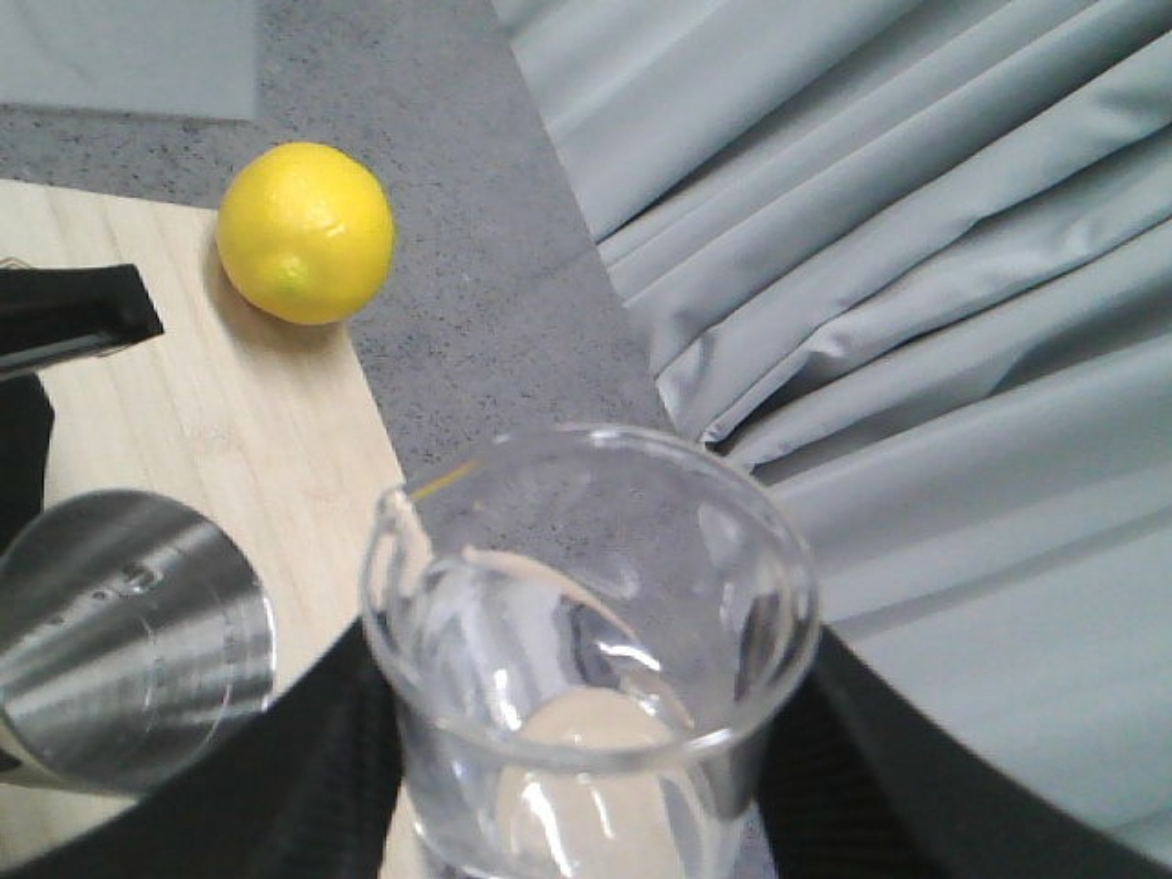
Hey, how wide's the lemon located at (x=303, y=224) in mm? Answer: 64 mm
